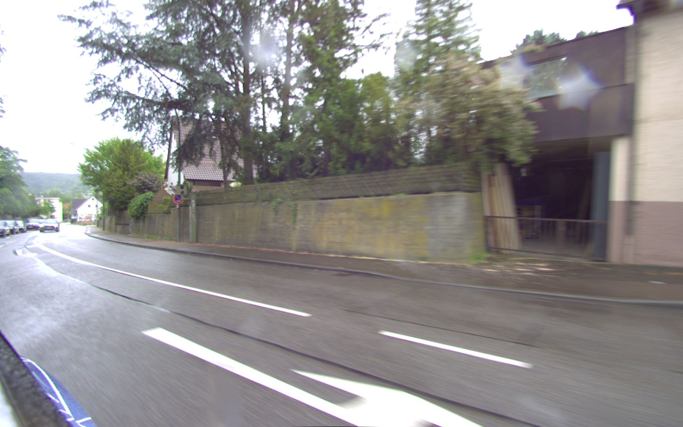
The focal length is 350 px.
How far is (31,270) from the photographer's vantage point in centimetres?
1055

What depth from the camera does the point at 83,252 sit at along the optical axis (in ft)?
54.2

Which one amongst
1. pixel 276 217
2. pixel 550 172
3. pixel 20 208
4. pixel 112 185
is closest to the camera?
pixel 276 217

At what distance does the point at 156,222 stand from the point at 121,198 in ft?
36.9

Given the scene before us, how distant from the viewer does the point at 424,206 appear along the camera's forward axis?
10609mm

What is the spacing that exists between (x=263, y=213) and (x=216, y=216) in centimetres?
396

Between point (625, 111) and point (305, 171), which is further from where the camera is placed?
point (305, 171)

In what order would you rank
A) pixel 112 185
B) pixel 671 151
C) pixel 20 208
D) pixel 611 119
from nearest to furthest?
pixel 671 151 → pixel 611 119 → pixel 112 185 → pixel 20 208

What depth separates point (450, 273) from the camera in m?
10.0

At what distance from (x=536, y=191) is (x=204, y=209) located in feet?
54.8

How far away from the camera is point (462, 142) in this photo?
10850 millimetres

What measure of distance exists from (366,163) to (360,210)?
6.90 ft

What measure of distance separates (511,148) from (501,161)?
1.23 metres

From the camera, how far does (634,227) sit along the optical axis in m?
8.59

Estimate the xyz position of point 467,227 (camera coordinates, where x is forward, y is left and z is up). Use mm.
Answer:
(9928, -3678, -400)

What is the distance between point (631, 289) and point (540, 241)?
3842 mm

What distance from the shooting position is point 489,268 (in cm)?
920

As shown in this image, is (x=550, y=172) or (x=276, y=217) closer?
(x=276, y=217)

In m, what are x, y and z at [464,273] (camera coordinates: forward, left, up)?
(9.76, -3.53, -1.64)

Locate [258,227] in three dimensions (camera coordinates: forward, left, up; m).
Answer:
(15.66, 3.45, -0.63)

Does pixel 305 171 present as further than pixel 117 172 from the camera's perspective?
No

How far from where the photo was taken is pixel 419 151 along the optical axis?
11161 mm

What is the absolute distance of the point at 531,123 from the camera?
365 inches
